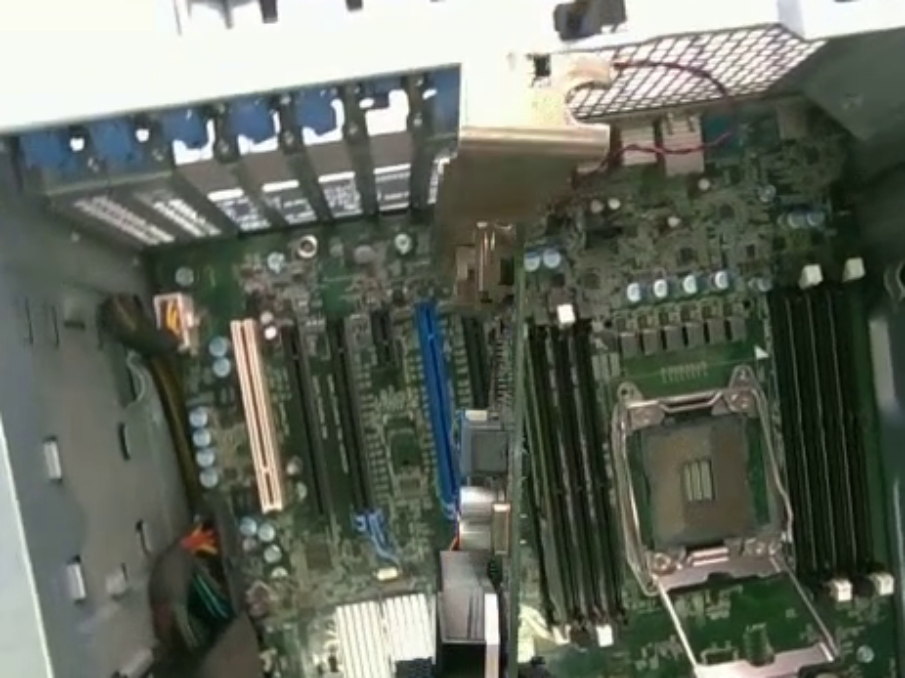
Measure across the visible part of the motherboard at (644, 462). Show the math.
Real size ≈ 30.0 cm
Edges: (242, 549), (874, 413)
Size in pixels = √((874 - 242)² + (549 - 413)²) = 646 px
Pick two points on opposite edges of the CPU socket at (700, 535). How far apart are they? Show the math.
Real size ≈ 8.0 cm
Edges: (628, 556), (790, 510)
Size in pixels = √((790 - 628)² + (556 - 510)²) = 168 px
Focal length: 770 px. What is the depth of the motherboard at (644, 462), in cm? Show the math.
Distance = focal length · real size / size in pixels = 770 · 30.0 / 646 = 35.8 cm
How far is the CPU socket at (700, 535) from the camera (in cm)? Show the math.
Distance = focal length · real size / size in pixels = 770 · 8.0 / 168 = 36.7 cm
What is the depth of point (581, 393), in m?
0.350
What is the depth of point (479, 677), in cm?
12.9
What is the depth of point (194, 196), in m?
0.266
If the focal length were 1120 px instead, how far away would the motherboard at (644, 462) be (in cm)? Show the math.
Distance = focal length · real size / size in pixels = 1120 · 30.0 / 646 = 52.0 cm
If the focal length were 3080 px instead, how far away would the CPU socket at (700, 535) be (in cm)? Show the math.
Distance = focal length · real size / size in pixels = 3080 · 8.0 / 168 = 146.7 cm
